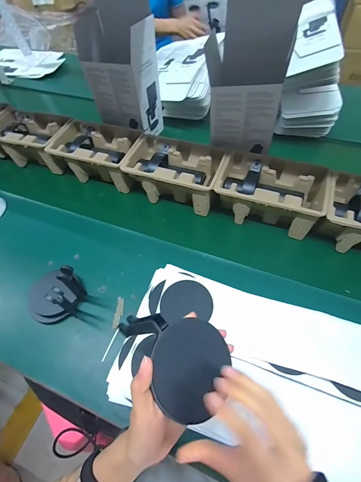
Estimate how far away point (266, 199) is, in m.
0.544
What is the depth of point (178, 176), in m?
0.600
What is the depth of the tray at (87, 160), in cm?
70.7
